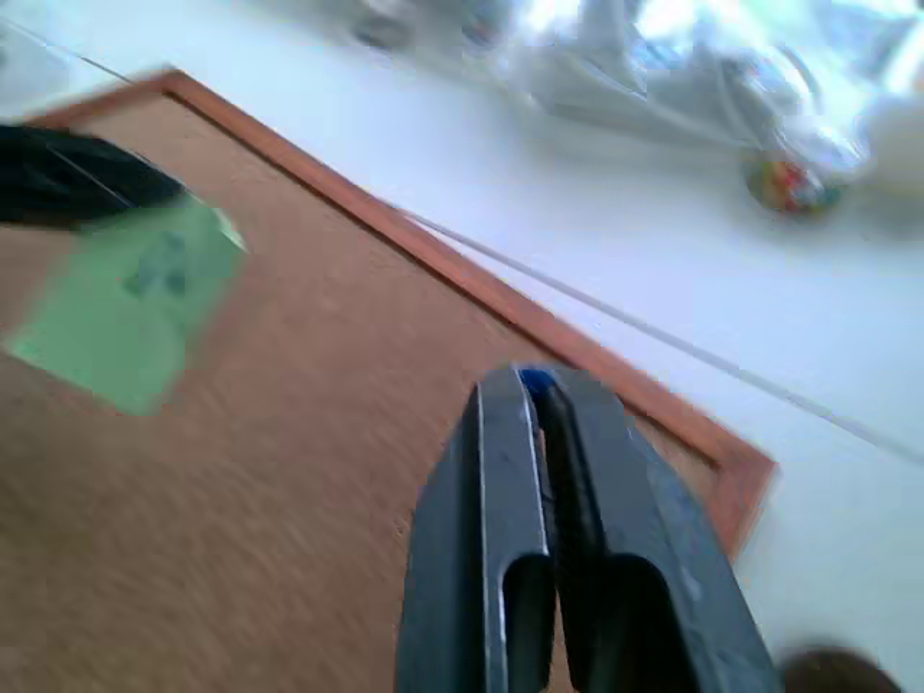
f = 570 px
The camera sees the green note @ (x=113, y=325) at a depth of 19 centimetres.
